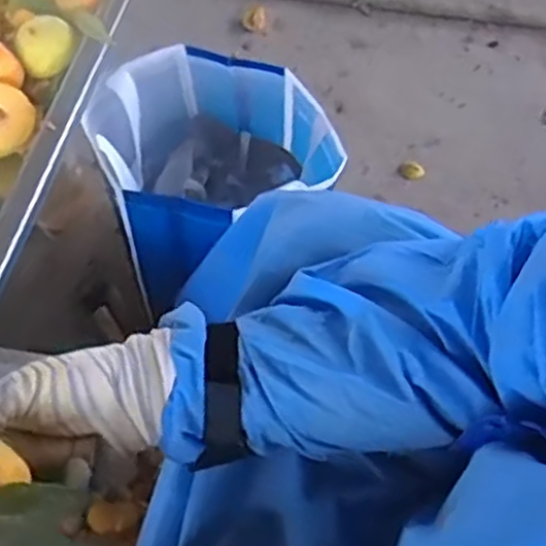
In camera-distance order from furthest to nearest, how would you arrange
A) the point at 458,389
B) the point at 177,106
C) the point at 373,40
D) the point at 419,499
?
the point at 373,40 > the point at 177,106 > the point at 419,499 > the point at 458,389

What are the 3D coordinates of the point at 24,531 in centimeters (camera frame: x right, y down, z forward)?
(-11.9, 12.3, 37.5)

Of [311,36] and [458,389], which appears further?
[311,36]

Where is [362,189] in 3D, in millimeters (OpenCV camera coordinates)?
(131, -124, 1116)

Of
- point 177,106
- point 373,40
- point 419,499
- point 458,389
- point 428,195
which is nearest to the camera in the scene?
point 458,389

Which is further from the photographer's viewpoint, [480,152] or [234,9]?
[234,9]

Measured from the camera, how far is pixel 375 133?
1.162 metres

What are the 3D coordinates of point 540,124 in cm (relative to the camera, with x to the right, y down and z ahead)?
(42.4, -23.6, 118.7)

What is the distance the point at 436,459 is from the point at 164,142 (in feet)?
1.997

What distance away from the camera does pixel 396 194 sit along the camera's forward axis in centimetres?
112.7

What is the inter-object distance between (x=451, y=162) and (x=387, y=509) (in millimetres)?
783

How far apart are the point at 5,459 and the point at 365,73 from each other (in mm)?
966

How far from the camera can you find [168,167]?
949 mm

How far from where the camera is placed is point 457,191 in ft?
3.673

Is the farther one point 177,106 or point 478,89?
point 478,89

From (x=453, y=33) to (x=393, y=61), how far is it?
143 millimetres

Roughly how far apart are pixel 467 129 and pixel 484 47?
7.78 inches

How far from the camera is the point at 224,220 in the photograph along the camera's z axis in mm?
737

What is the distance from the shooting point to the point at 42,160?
62.9 cm

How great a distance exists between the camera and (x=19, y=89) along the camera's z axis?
660 millimetres

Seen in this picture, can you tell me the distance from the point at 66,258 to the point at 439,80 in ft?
2.130

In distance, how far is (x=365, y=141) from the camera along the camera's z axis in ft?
3.784

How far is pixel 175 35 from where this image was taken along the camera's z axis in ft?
4.168
